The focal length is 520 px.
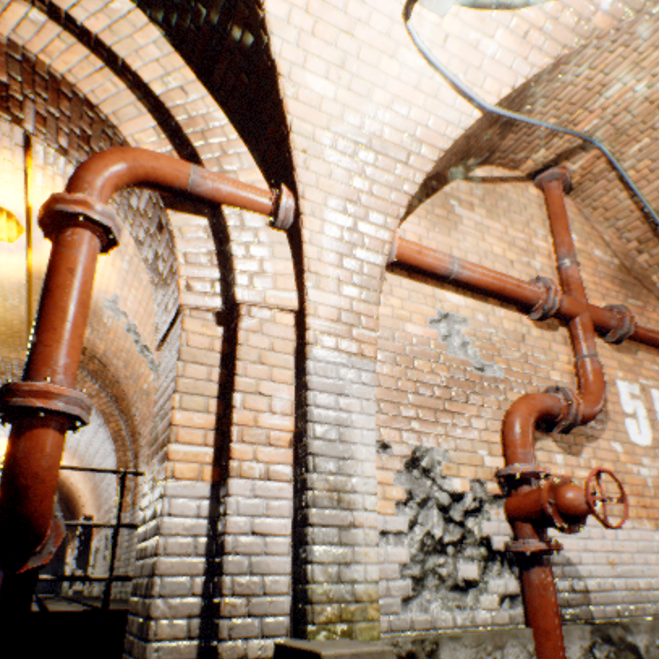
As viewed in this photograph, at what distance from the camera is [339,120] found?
11.2 feet

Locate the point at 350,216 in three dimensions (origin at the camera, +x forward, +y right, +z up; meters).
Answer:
(3.45, 0.14, 0.72)

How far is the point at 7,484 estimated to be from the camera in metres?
2.12

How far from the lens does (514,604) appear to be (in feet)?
10.5

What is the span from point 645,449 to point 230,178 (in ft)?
13.7

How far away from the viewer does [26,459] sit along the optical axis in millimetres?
2140

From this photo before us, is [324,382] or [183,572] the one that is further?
[324,382]

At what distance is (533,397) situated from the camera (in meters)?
3.83

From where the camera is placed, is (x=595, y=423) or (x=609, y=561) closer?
(x=609, y=561)

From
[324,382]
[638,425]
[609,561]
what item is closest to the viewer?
[324,382]

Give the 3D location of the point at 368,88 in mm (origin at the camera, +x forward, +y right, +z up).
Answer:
(3465, 252, 1511)

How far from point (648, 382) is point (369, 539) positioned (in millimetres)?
3735

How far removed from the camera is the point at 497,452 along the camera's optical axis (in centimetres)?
368

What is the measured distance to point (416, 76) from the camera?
356 cm

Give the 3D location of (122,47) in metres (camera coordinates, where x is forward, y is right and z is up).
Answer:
(3.40, -1.27, 1.71)

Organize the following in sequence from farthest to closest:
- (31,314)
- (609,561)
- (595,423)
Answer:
1. (31,314)
2. (595,423)
3. (609,561)

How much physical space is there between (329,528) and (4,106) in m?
3.47

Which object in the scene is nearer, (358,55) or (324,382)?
(324,382)

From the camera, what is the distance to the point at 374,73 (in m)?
3.46

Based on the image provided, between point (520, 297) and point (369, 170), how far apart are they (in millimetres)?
1695

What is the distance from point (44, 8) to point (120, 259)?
2693mm

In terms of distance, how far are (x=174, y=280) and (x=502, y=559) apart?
278cm

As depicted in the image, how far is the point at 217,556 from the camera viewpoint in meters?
2.50
